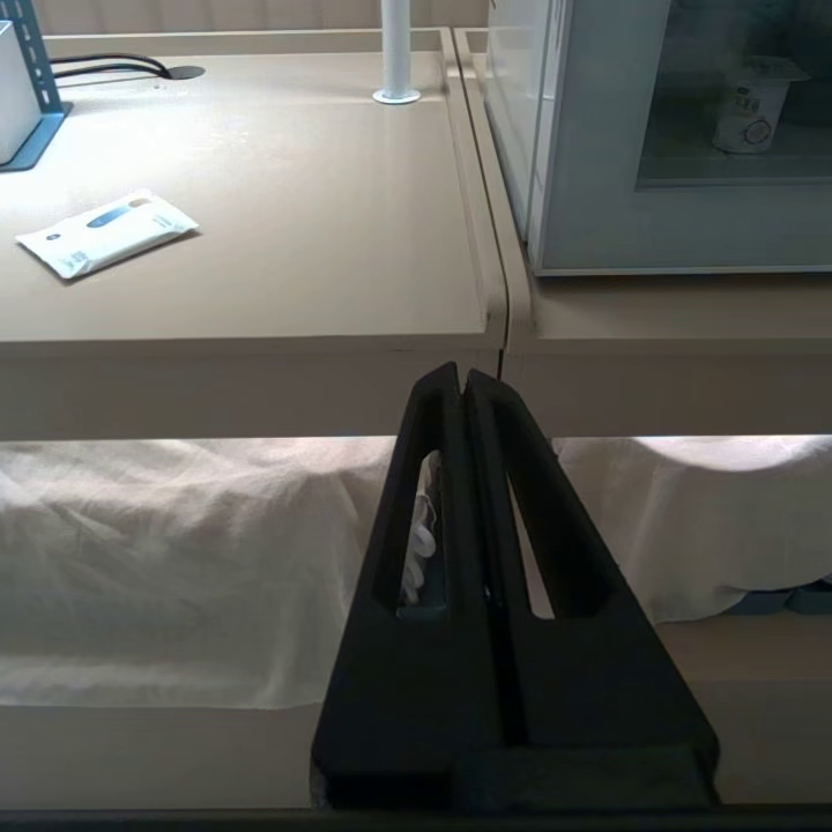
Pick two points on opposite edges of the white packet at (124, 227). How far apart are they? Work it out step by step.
True size ≈ 11.9 cm
Edge pixels: (42, 259), (175, 208)
Apparent size = √((175 − 42)² + (259 − 208)²) = 142 px
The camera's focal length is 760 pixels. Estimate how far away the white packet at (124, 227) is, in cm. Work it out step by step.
Depth = focal length × true size / apparent size = 760 × 11.9 / 142 = 63.7 cm
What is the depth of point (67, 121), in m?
0.86
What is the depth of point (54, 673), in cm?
87.8
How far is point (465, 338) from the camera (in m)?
0.53
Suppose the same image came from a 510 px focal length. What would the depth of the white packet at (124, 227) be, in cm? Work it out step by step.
Depth = focal length × true size / apparent size = 510 × 11.9 / 142 = 42.7 cm
